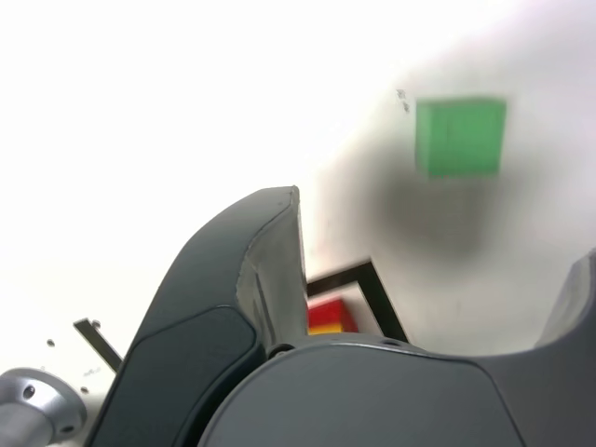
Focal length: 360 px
Which is further off, the point at (262, 39) or the point at (349, 221)?
A) the point at (262, 39)
B) the point at (349, 221)
B
Taking 20 cm as the threshold, is the point at (82, 185) beyond it from the camera?
A) No
B) Yes
B
At what distance from the camera does the point at (508, 102) appear?
A) 52.5 cm
B) 22.4 cm
C) 34.3 cm
B
Would you say the point at (393, 307) or the point at (227, 14) is farther from the camera?
A) the point at (227, 14)
B) the point at (393, 307)
B
Could you estimate how far the point at (38, 264) is from the camera?
A) 10.7 cm
B) 18.6 cm
C) 32.3 cm
D) 6.2 cm
C
Could you work out the distance between the point at (227, 14) and the point at (393, 307)?
A) 24.4 cm
B) 44.8 cm
C) 82.3 cm
D) 13.3 cm
A
